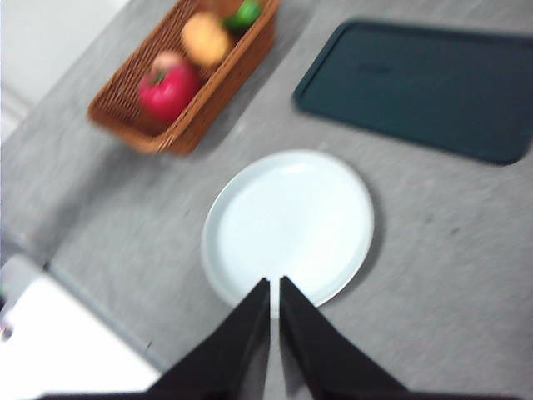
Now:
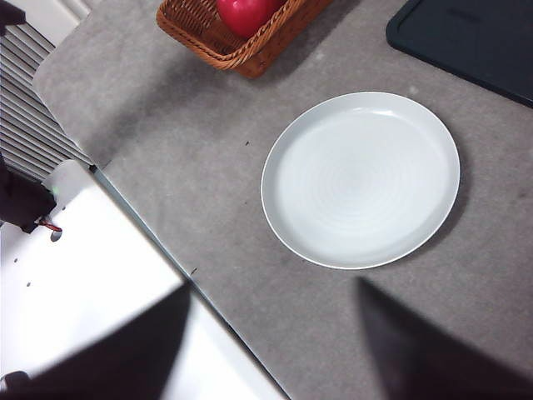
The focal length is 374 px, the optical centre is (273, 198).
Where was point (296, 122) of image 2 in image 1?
[228, 187]
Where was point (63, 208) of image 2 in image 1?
[11, 309]
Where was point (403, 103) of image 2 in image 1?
[317, 157]
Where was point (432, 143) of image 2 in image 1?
[347, 188]
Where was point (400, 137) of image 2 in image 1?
[319, 186]
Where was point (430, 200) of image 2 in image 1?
[353, 237]
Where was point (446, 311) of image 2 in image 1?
[385, 337]
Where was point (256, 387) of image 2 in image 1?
out of view
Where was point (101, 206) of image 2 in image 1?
[49, 299]
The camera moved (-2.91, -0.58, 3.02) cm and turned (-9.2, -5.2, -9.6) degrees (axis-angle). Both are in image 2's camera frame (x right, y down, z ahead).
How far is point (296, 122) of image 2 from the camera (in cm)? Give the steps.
In image 1: (228, 187)
Lens distortion: small
With the camera's turn undone = (228, 187) rotated by (9.2, 5.2, 9.6) degrees = (269, 122)
Disparity in x = 269 - 296 = -27 px
Pixels from centre = 269 - 273 = -4 px
Depth = (focal length * move right - pixels from centre * move ahead) / disparity = (374 * (-2.91) - (-4) * 3.02) / (-27) = (-1088.34 - (-12.08)) / (-27) = -1076.26 / (-27) = 39.9 cm
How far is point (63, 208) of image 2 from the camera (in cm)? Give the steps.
In image 1: (11, 309)
Lens distortion: small
With the camera's turn undone = (11, 309) rotated by (9.2, 5.2, 9.6) degrees = (55, 204)
Disparity in x = 55 - 63 = -8 px, too small to triangulate
Depth by eye: about 51.3 cm
